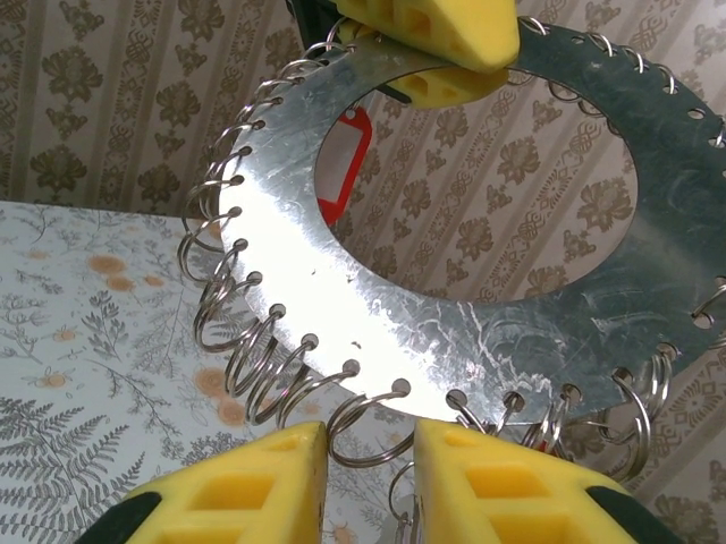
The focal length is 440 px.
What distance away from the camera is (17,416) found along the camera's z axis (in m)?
0.320

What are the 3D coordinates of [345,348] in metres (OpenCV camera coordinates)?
(-0.005, 0.017, 0.096)

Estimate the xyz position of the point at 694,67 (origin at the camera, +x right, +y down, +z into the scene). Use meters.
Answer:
(0.383, -0.238, 0.511)

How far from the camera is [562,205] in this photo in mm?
615

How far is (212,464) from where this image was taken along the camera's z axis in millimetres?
72

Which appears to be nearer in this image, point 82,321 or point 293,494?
point 293,494

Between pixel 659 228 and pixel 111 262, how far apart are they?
0.567 metres

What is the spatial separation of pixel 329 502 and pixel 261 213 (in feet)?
1.071

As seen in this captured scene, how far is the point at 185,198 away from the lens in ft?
2.568

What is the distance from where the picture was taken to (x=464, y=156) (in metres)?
0.726

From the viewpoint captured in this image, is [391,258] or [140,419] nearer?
[140,419]

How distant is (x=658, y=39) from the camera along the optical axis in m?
0.537

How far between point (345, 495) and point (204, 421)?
0.454 ft

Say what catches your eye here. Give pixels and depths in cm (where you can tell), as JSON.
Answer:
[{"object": "keyring", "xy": [454, 306]}, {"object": "red-tagged key", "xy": [344, 159], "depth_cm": 15.5}]

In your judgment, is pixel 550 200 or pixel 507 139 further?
pixel 507 139

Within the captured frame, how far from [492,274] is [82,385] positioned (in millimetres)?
547

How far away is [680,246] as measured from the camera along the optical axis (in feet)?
0.331

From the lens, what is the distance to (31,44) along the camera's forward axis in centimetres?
54.6
